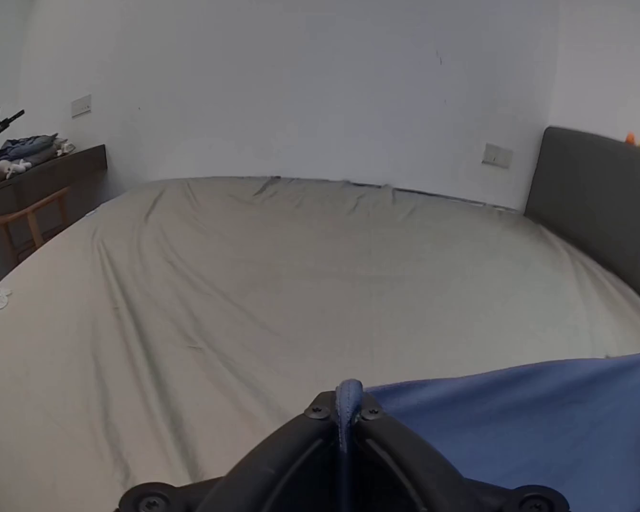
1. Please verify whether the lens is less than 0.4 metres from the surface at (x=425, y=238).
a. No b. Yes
a
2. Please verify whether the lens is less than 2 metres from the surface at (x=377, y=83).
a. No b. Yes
b
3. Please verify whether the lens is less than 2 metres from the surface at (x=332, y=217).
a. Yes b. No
a
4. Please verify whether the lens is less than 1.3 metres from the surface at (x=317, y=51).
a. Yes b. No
a
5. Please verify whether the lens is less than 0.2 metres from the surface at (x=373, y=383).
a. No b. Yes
a
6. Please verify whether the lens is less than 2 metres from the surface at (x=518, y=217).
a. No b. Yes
b
